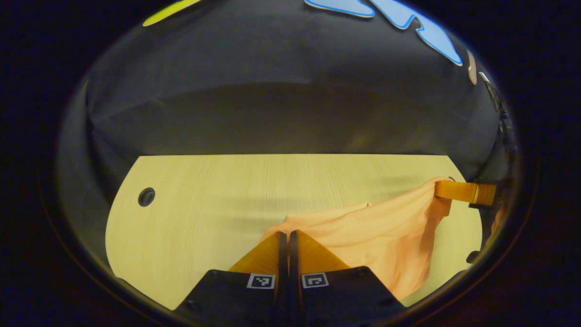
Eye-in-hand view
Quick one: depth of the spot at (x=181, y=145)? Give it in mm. 313 mm
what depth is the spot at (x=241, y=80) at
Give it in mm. 228 mm
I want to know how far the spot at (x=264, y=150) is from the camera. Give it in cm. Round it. 36 cm
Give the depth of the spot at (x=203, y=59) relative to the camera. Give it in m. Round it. 0.18 m
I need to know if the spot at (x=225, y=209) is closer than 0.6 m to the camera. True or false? true
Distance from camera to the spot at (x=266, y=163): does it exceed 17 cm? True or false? true
